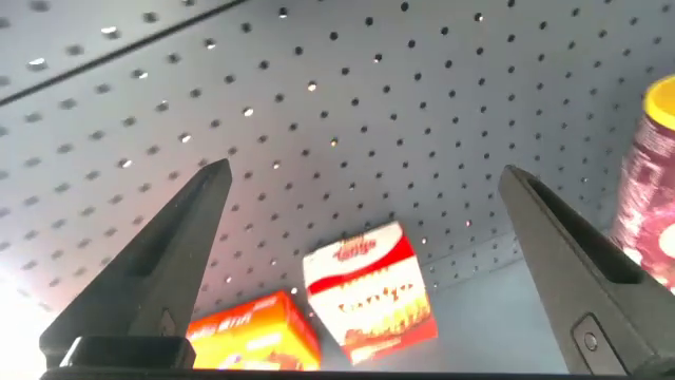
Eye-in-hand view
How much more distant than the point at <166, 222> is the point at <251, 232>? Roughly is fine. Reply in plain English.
Relative to the point at <166, 222>, the point at <251, 232> is further back by 8 in.
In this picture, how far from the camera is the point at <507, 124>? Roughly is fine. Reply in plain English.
The point at <507, 124> appears at a camera distance of 12 in.
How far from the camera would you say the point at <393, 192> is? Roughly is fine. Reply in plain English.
Along the camera's viewing axis, the point at <393, 192> is 13 in out.
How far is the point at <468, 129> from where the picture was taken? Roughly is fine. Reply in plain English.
The point at <468, 129> is at a depth of 12 in.
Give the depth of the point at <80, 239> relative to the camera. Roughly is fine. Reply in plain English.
In camera coordinates, the point at <80, 239> has a depth of 11 in.
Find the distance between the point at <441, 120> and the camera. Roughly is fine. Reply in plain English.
Looking through the camera, the point at <441, 120> is about 11 in away.
